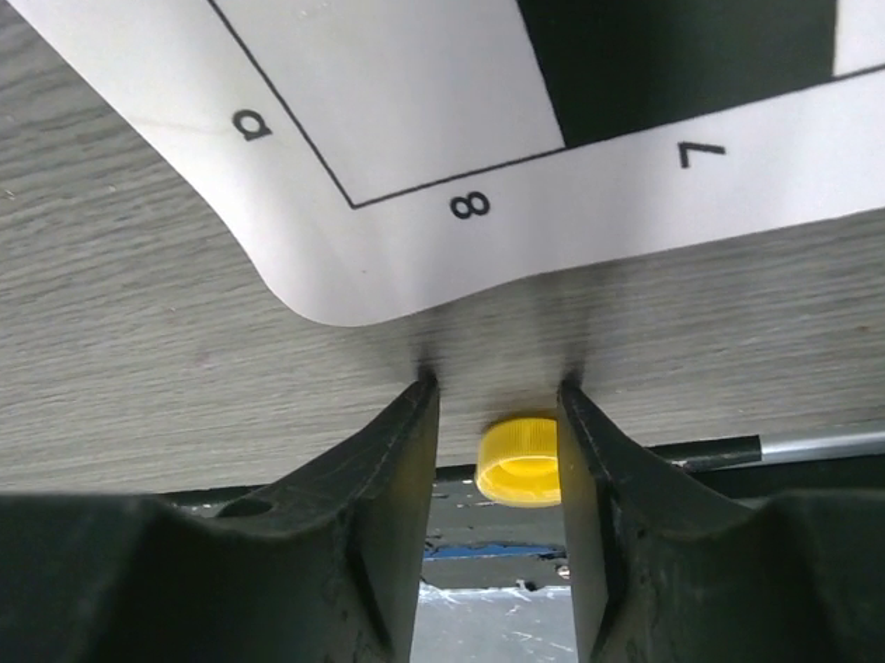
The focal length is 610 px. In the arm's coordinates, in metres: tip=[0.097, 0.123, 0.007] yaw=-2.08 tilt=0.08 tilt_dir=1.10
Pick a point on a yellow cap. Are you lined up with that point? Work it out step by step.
Yellow cap: pixel (518, 481)
Going straight down, the gripper lands at: (494, 392)
Error right in the picture ≈ 0.008 m
Error up in the picture ≈ -0.028 m
Picture right, in the arm's axes = (cos(yaw), sin(yaw)) = (cos(-2.08), sin(-2.08)) = (-0.487, -0.873)
Picture up, in the arm's axes = (-sin(yaw), cos(yaw)) = (0.873, -0.487)
Move = error right * picture right + error up * picture up = 0.008 * (-0.487, -0.873) + (-0.028) * (0.873, -0.487) = (-0.028, 0.007) m
Goal = tip + move = (0.097, 0.123) + (-0.028, 0.007) = (0.069, 0.130) m
Distance to move = sqrt((-0.028)^2 + 0.007^2) = 0.029 m
Lined up (within 0.02 m)? 0.029 >= 0.02, so no
